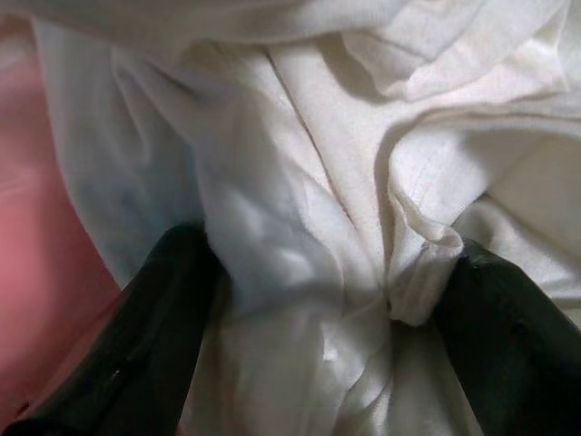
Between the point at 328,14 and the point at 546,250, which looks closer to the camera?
the point at 328,14

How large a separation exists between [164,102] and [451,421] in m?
0.09

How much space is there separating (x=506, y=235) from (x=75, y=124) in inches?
4.21

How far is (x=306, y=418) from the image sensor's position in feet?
0.25

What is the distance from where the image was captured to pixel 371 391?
3.29 inches

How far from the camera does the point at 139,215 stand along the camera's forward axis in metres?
0.09

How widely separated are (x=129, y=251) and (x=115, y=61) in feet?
0.14

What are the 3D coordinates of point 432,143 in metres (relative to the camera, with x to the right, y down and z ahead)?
(0.033, -0.016, 0.084)

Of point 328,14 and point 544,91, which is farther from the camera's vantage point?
point 544,91

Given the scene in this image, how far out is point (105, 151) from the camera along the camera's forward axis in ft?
0.28

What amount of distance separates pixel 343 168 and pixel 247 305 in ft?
0.12

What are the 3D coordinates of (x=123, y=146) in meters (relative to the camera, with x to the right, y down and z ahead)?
(-0.038, -0.016, 0.084)

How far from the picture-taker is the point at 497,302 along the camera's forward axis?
6.7cm

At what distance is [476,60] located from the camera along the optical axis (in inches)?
3.06

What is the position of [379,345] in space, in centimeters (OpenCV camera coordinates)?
(2.0, 2.9, 8.1)

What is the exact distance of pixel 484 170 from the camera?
3.49 inches

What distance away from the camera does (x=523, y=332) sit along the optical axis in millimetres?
61

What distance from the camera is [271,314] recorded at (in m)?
0.08

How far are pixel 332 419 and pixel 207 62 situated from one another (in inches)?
2.95

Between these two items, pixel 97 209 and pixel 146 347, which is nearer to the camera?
pixel 146 347
